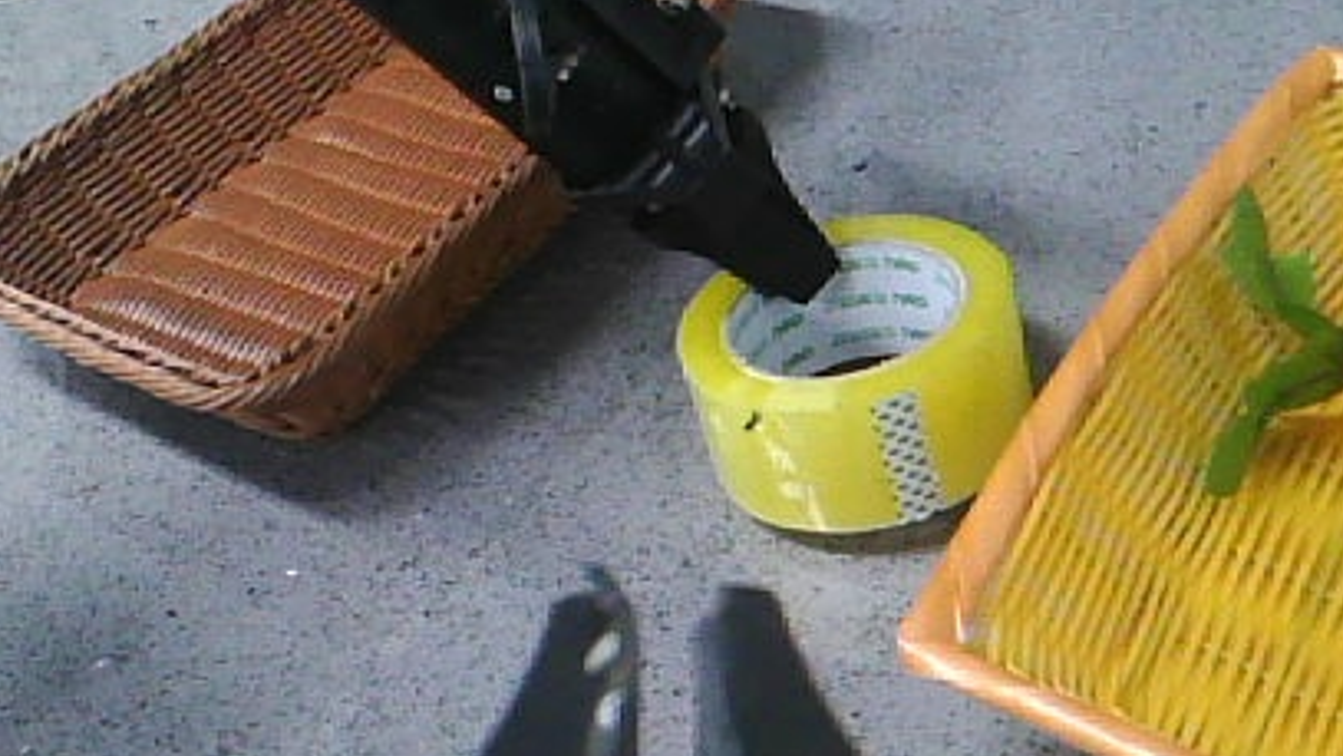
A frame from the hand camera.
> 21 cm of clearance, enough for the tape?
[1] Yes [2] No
[1] Yes
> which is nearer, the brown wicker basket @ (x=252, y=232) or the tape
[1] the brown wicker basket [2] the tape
[2] the tape
